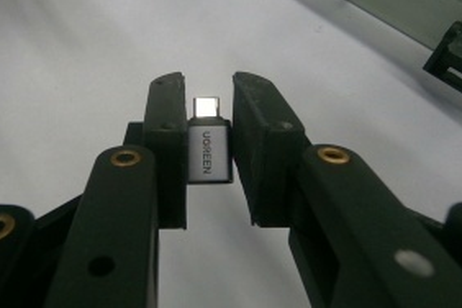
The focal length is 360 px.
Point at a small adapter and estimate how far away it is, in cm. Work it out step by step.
Location: (208, 126)
Endpoints: (210, 99), (210, 182)
Size in the image = 182 - 99 = 83 px
Physical size ≈ 2.2 cm
Distance = focal length * physical size / size in the image = 360 * 2.2 / 83 = 9.5 cm
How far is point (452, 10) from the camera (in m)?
0.115
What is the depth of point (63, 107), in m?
0.173
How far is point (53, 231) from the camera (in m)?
0.066
